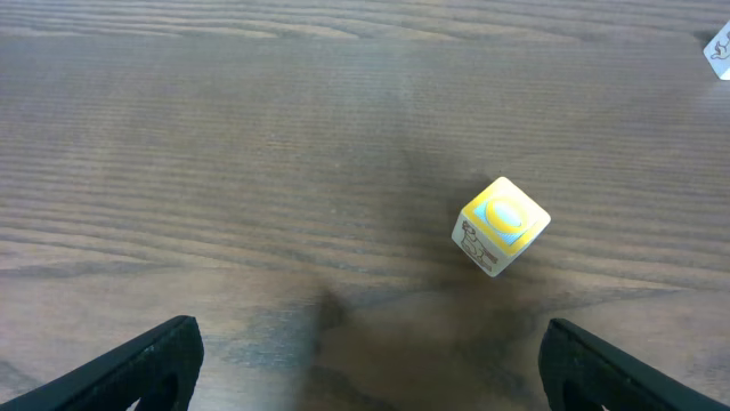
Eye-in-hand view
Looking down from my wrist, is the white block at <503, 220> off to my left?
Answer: No.
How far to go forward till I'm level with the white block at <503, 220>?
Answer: 7.4 centimeters.
